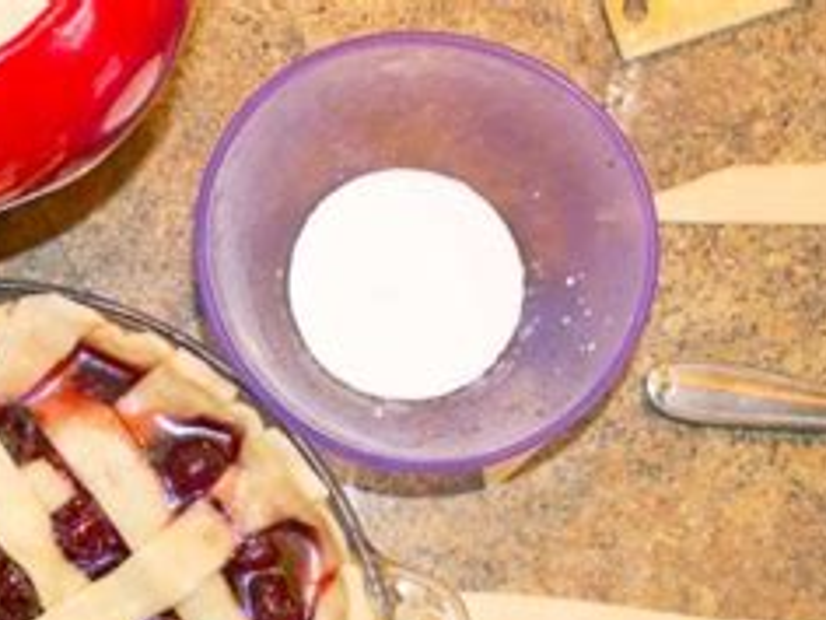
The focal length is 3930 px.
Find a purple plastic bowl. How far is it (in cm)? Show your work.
Position in the image: (470, 145)
Endpoints: (211, 159), (649, 313)
Apparent span = sqrt((649 - 211)^2 + (313 - 159)^2) = 464 px
Real span ≈ 13.6 cm
Distance from the camera = focal length * real span / apparent span = 3930 * 13.6 / 464 = 115.2 cm
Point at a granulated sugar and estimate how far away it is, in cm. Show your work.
Position in the image: (407, 285)
Endpoints: (295, 243), (516, 327)
Apparent span = sqrt((516 - 295)^2 + (327 - 243)^2) = 236 px
Real span ≈ 6.9 cm
Distance from the camera = focal length * real span / apparent span = 3930 * 6.9 / 236 = 114.9 cm
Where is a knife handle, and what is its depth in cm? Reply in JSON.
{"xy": [782, 404], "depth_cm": 116.8}
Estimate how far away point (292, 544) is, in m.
1.104
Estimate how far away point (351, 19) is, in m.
1.170
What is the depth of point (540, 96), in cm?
115.3
